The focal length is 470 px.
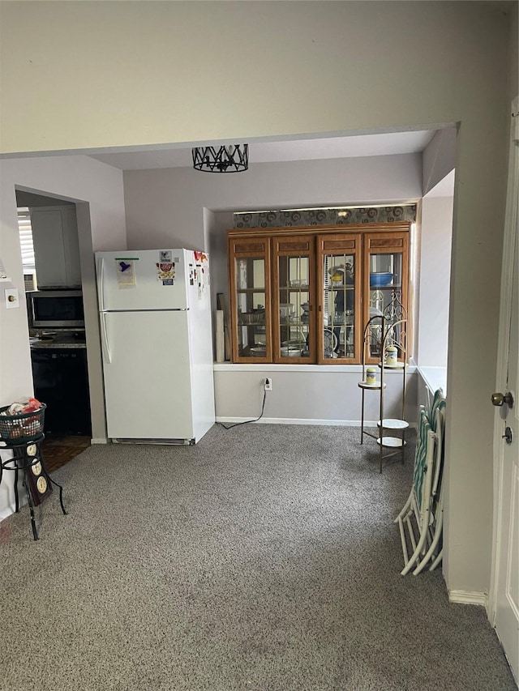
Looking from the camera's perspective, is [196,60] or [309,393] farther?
[309,393]

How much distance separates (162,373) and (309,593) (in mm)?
2246

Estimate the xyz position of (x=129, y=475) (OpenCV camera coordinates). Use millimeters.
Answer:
(-974, 971, 3490)

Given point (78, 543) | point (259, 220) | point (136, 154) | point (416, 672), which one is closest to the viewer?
point (416, 672)

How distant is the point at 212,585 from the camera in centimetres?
223

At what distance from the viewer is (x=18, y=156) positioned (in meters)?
2.11

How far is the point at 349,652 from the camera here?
181 centimetres

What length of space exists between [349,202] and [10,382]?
3080 millimetres

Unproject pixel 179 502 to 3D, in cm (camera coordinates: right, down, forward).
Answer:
(-52, 103, 304)

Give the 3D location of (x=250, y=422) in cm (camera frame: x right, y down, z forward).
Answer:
(-9, 76, 459)

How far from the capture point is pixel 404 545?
8.00 ft

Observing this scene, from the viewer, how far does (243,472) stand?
3.48 meters

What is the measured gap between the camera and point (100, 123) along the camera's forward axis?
1.98 meters

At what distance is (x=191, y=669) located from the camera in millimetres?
1753

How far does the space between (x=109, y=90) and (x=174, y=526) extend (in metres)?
2.29

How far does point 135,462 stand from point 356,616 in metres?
2.23

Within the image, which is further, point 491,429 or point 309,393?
point 309,393

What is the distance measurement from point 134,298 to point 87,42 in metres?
2.10

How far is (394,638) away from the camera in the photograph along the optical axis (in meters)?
1.88

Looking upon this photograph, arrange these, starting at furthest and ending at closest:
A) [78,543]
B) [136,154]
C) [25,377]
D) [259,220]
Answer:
[259,220]
[136,154]
[25,377]
[78,543]

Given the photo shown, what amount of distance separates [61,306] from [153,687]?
332 cm

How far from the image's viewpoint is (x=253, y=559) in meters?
2.42

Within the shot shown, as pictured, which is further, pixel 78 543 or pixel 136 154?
pixel 136 154
